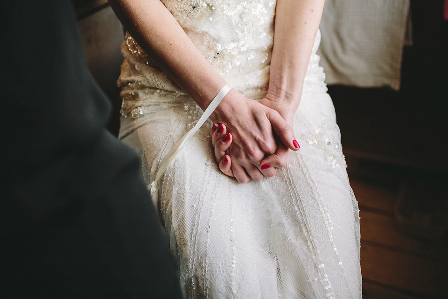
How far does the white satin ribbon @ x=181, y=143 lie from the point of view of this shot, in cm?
53.9 cm

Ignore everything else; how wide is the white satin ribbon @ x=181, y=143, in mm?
11 mm

